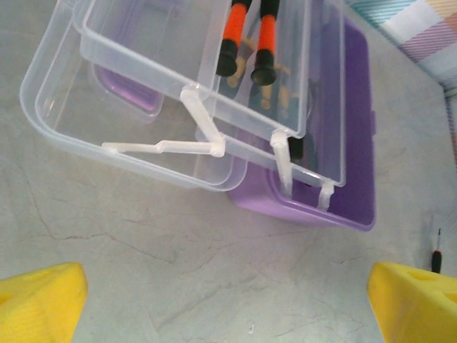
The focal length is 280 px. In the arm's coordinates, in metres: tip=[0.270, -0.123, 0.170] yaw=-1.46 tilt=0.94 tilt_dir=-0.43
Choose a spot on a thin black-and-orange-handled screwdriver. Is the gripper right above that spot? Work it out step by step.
Thin black-and-orange-handled screwdriver: at (233, 31)
Spot straight below the gripper: (112, 269)
Offset right in the picture ≈ 0.023 m
Offset up in the picture ≈ 0.132 m
Picture right, in the arm's axes = (cos(yaw), sin(yaw)) = (cos(-1.46), sin(-1.46)) = (0.111, -0.994)
Picture up, in the arm's axes = (-sin(yaw), cos(yaw)) = (0.994, 0.111)
Move = offset right * picture right + offset up * picture up = 0.023 * (0.111, -0.994) + 0.132 * (0.994, 0.111) = (0.134, -0.008) m
New position = tip + move = (0.270, -0.123) + (0.134, -0.008) = (0.404, -0.131) m
Distance to move = sqrt(0.134^2 + (-0.008)^2) = 0.134 m
Lined up (within 0.02 m)? 0.134 >= 0.02, so no
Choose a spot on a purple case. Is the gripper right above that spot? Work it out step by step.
Purple case: at (353, 205)
Spot straight below the gripper: (112, 269)
Offset right in the picture ≈ 0.235 m
Offset up in the picture ≈ 0.062 m
Picture right, in the arm's axes = (cos(yaw), sin(yaw)) = (cos(-1.46), sin(-1.46)) = (0.111, -0.994)
Picture up, in the arm's axes = (-sin(yaw), cos(yaw)) = (0.994, 0.111)
Move = offset right * picture right + offset up * picture up = 0.235 * (0.111, -0.994) + 0.062 * (0.994, 0.111) = (0.088, -0.227) m
New position = tip + move = (0.270, -0.123) + (0.088, -0.227) = (0.358, -0.350) m
Distance to move = sqrt(0.088^2 + (-0.227)^2) = 0.243 m
Lined up (within 0.02 m)? 0.243 >= 0.02, so no
